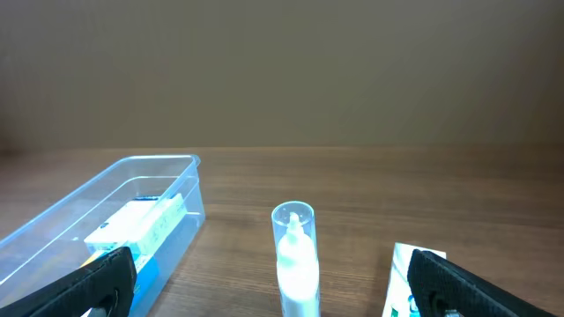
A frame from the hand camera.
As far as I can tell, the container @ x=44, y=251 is 30.4 centimeters from the camera.
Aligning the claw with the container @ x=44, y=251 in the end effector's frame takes 25.4 centimeters left and 14.7 centimeters down.
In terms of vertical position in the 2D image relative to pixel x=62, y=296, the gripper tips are further up.
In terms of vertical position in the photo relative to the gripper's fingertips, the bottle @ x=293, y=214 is further up.
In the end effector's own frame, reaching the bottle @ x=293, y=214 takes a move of 0.9 centimeters right, 4.5 centimeters down and 8.9 centimeters forward.
